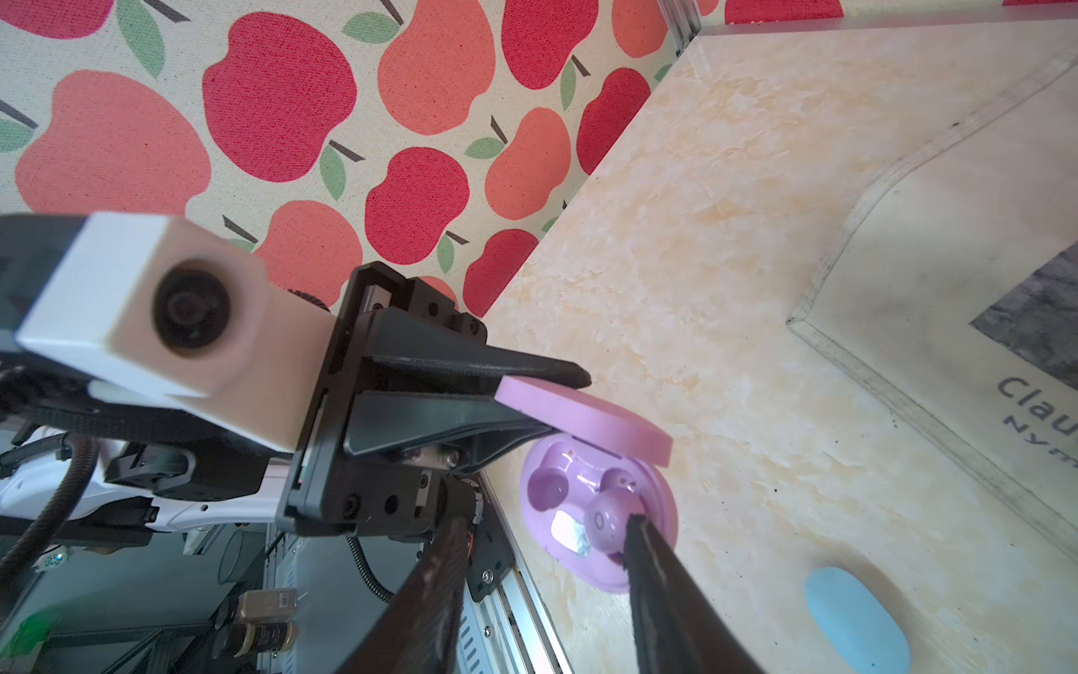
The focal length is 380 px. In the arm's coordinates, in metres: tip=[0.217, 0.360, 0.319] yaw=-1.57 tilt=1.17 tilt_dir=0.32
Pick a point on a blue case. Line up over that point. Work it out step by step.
Blue case: pixel (854, 619)
Where the gripper would land: (593, 549)
Error right in the picture ~ 0.045 m
Error up in the picture ~ -0.019 m
Picture right, in the arm's axes = (cos(yaw), sin(yaw)) = (cos(-1.57), sin(-1.57)) = (0.001, -1.000)
Picture up, in the arm's axes = (-sin(yaw), cos(yaw)) = (1.000, 0.001)
Move = error right * picture right + error up * picture up = 0.045 * (0.001, -1.000) + (-0.019) * (1.000, 0.001) = (-0.019, -0.045) m
New position = tip + move = (0.217, 0.360) + (-0.019, -0.045) = (0.198, 0.315) m
Distance to move = sqrt((-0.019)**2 + (-0.045)**2) = 0.049 m
Lined up already (within 0.02 m)? 0.049 >= 0.02, so no
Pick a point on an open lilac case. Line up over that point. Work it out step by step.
Open lilac case: pixel (540, 512)
Where the gripper would land: (593, 549)
Error right in the picture ~ -0.021 m
Error up in the picture ~ 0.012 m
Picture right, in the arm's axes = (cos(yaw), sin(yaw)) = (cos(-1.57), sin(-1.57)) = (0.001, -1.000)
Picture up, in the arm's axes = (-sin(yaw), cos(yaw)) = (1.000, 0.001)
Move = error right * picture right + error up * picture up = -0.021 * (0.001, -1.000) + 0.012 * (1.000, 0.001) = (0.012, 0.021) m
New position = tip + move = (0.217, 0.360) + (0.012, 0.021) = (0.229, 0.381) m
Distance to move = sqrt(0.012**2 + 0.021**2) = 0.024 m
Lined up already (within 0.02 m)? 0.024 >= 0.02, so no
